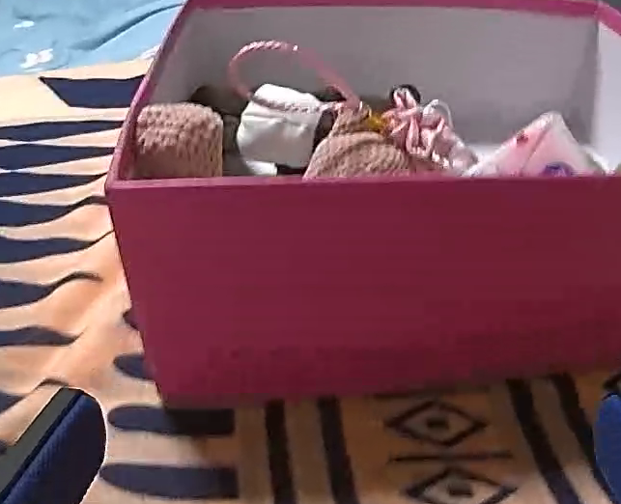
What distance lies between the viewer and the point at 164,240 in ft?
0.609

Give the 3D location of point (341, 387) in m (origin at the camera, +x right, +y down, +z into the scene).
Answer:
(0.012, 0.055, 0.238)

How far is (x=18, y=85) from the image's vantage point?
0.520 meters

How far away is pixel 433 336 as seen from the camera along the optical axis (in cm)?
22.1

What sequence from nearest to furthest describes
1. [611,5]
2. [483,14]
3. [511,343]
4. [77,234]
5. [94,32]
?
[511,343] < [77,234] < [483,14] < [94,32] < [611,5]

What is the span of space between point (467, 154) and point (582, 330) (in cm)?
10.5

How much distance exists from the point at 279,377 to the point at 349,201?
0.283 feet

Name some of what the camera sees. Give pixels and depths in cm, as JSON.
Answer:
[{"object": "tissue pack", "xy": [531, 148], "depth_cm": 21.0}, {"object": "pink box", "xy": [444, 278], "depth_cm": 20.3}]

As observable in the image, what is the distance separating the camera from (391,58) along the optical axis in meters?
0.392

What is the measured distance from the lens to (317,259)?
194 mm

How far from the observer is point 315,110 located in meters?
0.330

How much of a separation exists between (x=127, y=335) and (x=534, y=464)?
0.608ft

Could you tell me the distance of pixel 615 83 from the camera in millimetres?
363

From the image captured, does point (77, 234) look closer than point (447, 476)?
No

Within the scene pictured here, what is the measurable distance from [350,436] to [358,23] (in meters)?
0.270

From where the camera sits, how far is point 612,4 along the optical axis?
2.107m

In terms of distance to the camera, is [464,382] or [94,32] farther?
[94,32]

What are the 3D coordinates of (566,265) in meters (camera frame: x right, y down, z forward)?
(0.093, 0.005, 0.203)
